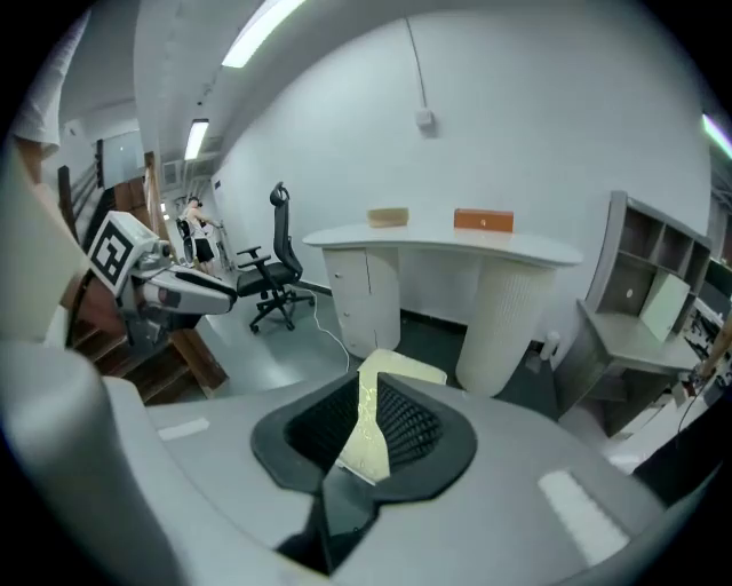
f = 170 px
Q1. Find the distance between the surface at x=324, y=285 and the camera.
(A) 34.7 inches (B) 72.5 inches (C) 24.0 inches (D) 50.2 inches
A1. (B)

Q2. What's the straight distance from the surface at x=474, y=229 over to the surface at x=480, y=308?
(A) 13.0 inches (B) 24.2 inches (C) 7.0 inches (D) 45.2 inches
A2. (A)

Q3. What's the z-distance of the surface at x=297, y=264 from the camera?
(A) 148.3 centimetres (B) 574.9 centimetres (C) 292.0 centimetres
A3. (A)

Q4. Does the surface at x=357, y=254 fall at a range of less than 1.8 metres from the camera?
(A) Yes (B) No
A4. (A)

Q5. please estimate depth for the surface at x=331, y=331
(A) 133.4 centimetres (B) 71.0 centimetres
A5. (A)

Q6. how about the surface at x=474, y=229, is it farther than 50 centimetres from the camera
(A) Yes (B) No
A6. (A)

